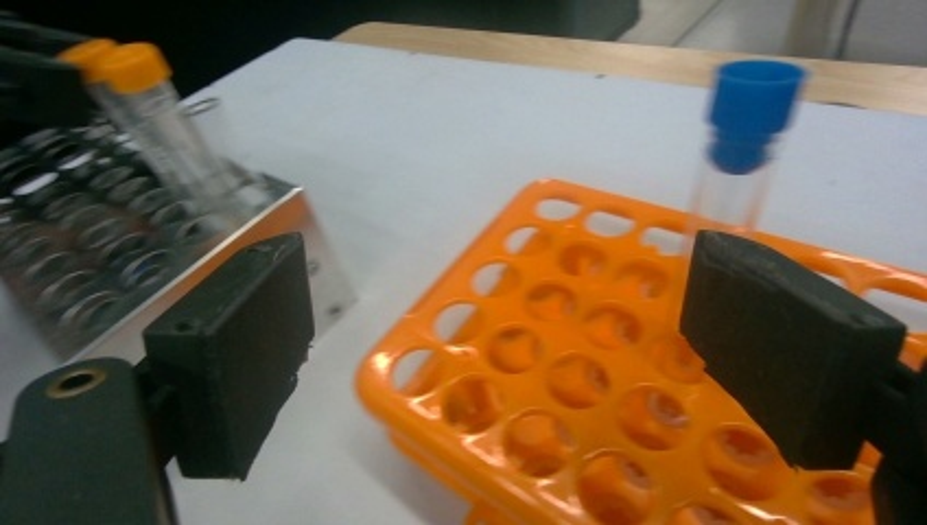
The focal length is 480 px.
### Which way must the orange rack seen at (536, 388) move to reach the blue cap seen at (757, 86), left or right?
Right.

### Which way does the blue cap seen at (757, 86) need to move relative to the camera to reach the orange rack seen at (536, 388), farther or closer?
Farther.

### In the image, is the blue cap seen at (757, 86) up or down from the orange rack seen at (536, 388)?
Up.

